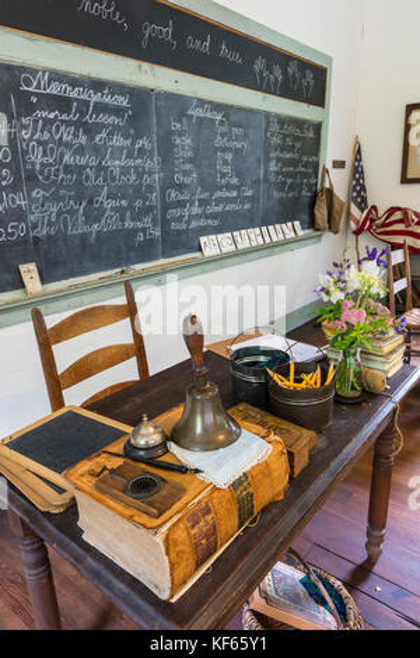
Query: Estimate the physical length of the brass bell located at (202, 402) from the picture. Measure in centimeters.
Result: 24.9cm
Query: Before I go further, how long is the glass jar located at (349, 374), in centimeters?
Result: 12.4cm
Query: Would a 20cm slot accommodate the old leather-bound book located at (181, 524) widthwise?
Result: Nope
